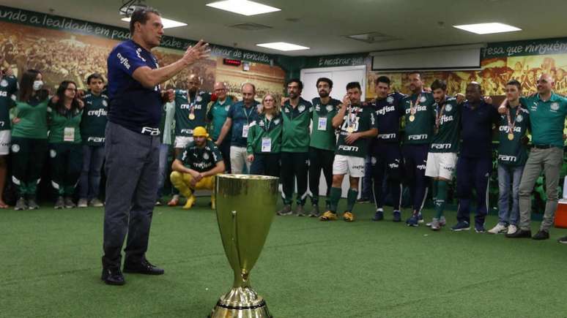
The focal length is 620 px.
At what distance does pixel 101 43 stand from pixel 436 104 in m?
6.47

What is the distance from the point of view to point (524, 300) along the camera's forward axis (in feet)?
11.7

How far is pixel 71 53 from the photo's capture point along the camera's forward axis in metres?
10.4

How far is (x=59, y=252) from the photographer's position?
14.8 feet

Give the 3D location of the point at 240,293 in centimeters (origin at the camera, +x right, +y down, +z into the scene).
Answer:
(-20, 62, 283)

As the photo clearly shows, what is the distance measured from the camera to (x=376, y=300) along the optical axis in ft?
11.1

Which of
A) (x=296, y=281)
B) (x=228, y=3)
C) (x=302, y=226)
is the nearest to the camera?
(x=296, y=281)

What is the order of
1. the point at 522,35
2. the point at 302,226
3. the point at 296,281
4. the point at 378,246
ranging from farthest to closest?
the point at 522,35 > the point at 302,226 > the point at 378,246 > the point at 296,281

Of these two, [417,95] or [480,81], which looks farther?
[480,81]

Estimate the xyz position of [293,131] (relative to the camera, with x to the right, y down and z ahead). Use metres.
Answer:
(0.12, -0.34, 7.49)

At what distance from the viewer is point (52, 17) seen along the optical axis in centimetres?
1015

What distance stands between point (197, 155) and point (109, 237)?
4.52 meters

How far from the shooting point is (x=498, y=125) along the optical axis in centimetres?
659

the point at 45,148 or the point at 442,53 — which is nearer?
the point at 45,148

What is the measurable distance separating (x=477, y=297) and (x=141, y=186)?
207 cm

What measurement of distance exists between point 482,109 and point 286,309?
4.14m

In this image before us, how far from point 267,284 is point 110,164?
116cm

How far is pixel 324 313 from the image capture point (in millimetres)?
3086

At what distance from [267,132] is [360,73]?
238 inches

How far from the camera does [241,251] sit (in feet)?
9.39

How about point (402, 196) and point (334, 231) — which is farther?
point (402, 196)

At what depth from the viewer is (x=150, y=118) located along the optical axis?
3.53 m

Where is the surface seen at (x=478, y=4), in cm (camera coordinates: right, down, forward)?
(256, -203, 812)
